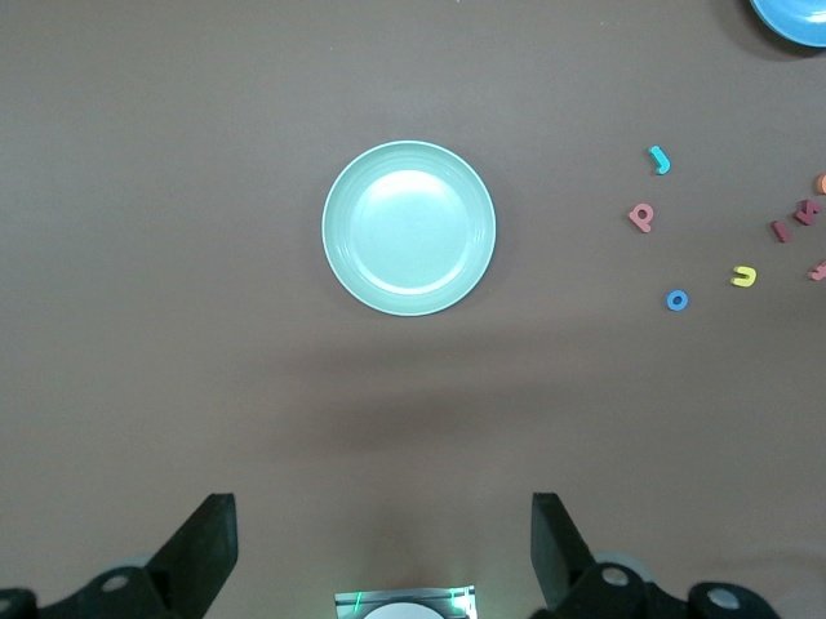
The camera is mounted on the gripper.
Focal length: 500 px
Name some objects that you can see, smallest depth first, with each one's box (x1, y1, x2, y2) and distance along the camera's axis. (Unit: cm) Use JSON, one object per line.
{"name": "mint green plate", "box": [321, 141, 496, 316], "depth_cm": 58.4}
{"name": "pink letter", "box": [629, 204, 654, 233], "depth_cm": 58.8}

